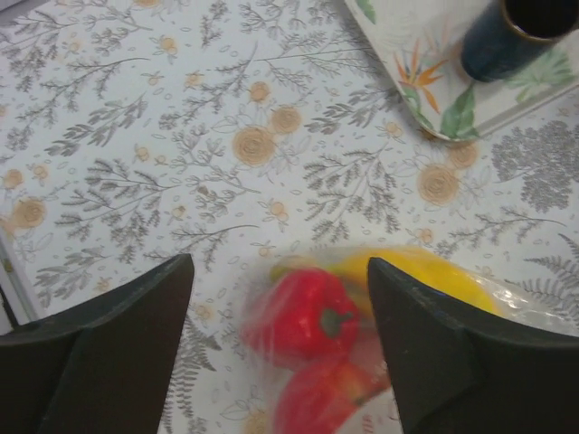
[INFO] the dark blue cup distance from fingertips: 10.9in
